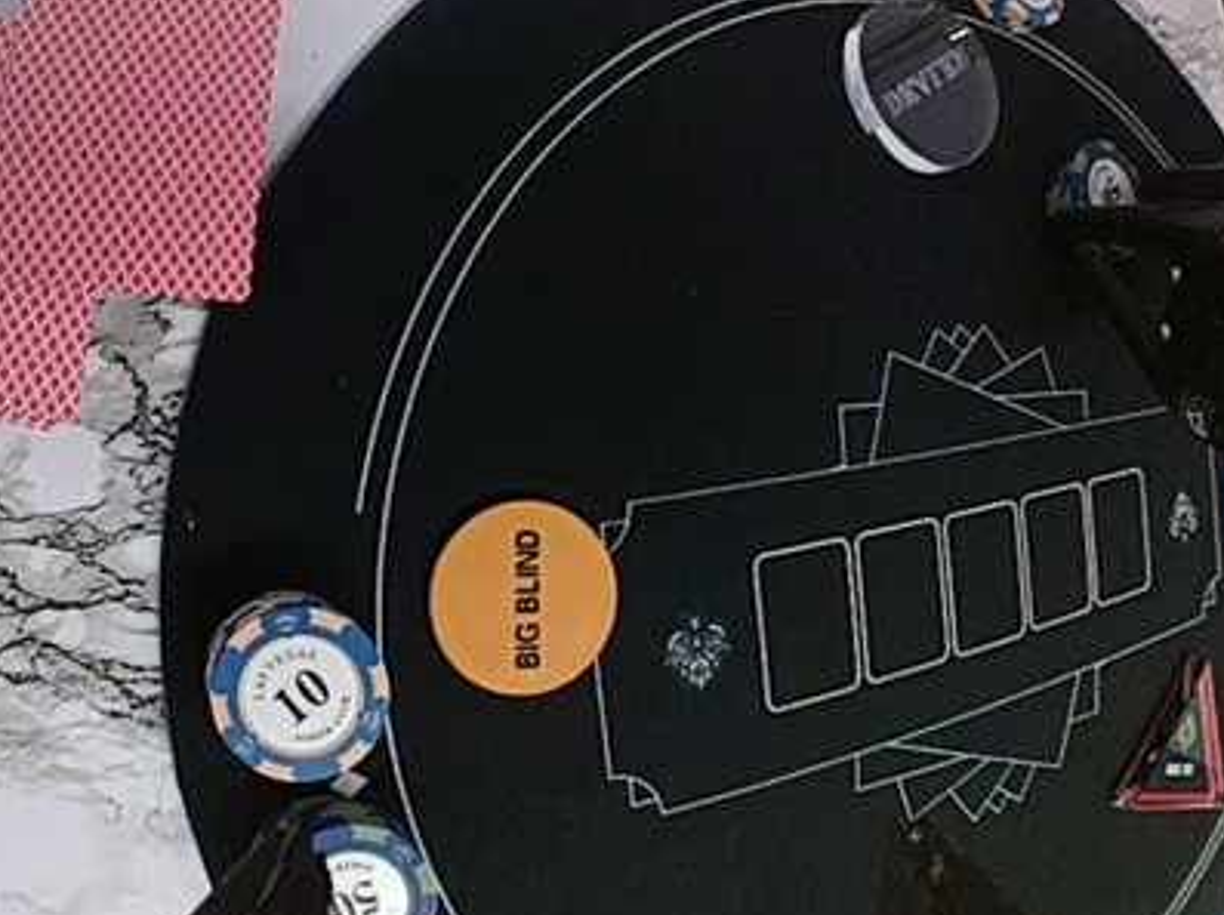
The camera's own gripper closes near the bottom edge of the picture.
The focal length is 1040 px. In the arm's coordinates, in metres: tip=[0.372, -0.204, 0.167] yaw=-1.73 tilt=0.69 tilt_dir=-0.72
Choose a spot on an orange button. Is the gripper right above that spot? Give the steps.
Orange button: pixel (522, 583)
Going straight down, the gripper lands at: (355, 665)
Gap right in the picture ≈ 0.045 m
Gap up in the picture ≈ 0.015 m
Picture right, in the arm's axes = (cos(yaw), sin(yaw)) = (cos(-1.73), sin(-1.73)) = (-0.159, -0.987)
Picture up, in the arm's axes = (-sin(yaw), cos(yaw)) = (0.987, -0.159)
Move = gap right · picture right + gap up · picture up = 0.045 · (-0.159, -0.987) + 0.015 · (0.987, -0.159) = (0.008, -0.047) m
Target = tip + move = (0.372, -0.204) + (0.008, -0.047) = (0.380, -0.251) m
Distance to move = √(0.008² + (-0.047)²) = 0.048 m
Lined up (within 0.02 m)? 0.048 ≥ 0.02, so no
